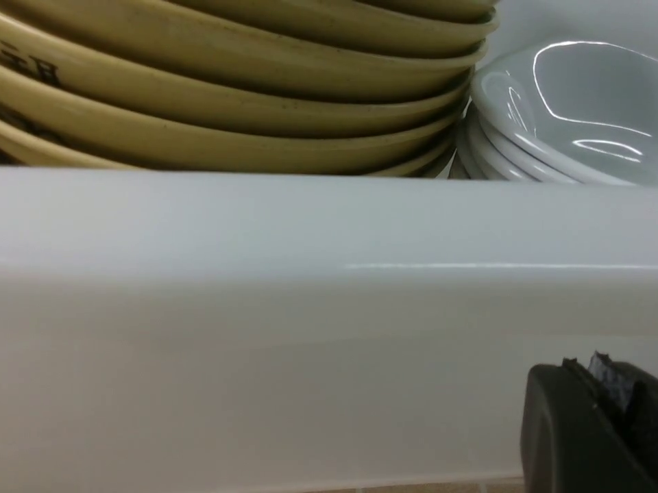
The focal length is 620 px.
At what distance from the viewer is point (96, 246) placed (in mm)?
124

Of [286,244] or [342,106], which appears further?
[342,106]

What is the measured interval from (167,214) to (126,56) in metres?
0.073

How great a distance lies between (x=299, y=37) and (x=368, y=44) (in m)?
0.023

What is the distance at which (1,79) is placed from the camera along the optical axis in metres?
0.185

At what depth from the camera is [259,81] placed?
0.623 feet

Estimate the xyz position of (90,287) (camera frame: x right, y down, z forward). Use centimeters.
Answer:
(-4.6, 0.8, 12.2)

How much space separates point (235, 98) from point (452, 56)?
85 mm

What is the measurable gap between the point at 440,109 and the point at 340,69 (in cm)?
6.0

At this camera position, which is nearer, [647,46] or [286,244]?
[286,244]

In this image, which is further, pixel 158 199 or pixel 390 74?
pixel 390 74

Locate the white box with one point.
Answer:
(320, 309)

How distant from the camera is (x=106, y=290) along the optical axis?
12.3 cm

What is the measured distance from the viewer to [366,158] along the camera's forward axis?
0.731ft

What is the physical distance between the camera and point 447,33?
0.209 meters

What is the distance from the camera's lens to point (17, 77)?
18.5 cm

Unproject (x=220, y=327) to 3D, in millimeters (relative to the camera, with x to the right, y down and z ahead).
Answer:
(-23, 17, 132)

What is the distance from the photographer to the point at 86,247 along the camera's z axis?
12.4cm
